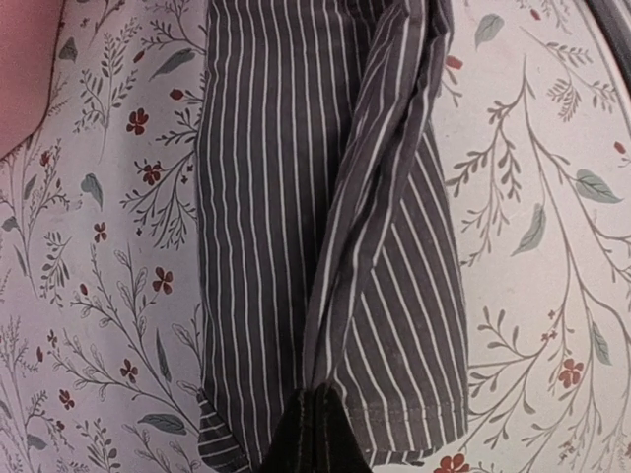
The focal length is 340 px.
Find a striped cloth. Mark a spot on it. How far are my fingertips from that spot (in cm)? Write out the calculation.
Where the fingertips would meet: pixel (314, 401), depth ≈ 9.4 cm
Striped cloth: pixel (329, 275), depth ≈ 12.0 cm
Forward = object depth - fingertip depth = 12.0 - 9.4 = 2.6 cm
Right of the fingertips ≈ 0.6 cm
Down from the fingertips ≈ -3.6 cm
Straight-line distance = sqrt(forward^2 + right^2 + down^2) = sqrt(2.6^2 + 0.6^2 + (-3.6)^2) = 4.5 cm
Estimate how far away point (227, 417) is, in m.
0.149
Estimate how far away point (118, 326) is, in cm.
16.6
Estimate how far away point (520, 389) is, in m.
0.129
